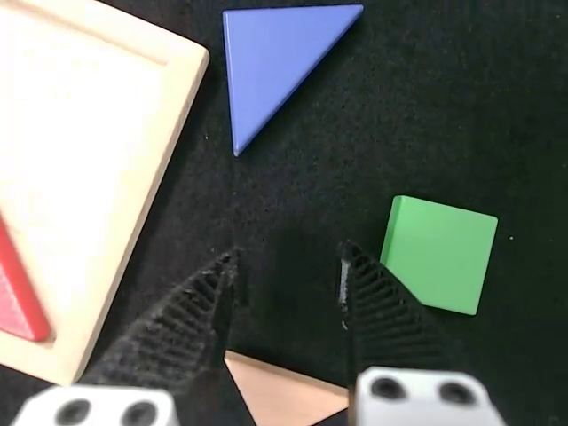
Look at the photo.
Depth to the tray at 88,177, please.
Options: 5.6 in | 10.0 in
5.6 in
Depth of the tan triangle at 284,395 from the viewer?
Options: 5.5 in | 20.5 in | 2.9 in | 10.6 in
5.5 in
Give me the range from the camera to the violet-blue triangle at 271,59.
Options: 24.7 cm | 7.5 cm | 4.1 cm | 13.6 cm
13.6 cm
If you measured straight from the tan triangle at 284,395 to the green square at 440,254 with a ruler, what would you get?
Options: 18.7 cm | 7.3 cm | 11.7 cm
7.3 cm
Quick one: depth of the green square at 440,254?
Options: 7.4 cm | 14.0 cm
14.0 cm
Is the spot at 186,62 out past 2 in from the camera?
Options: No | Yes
Yes
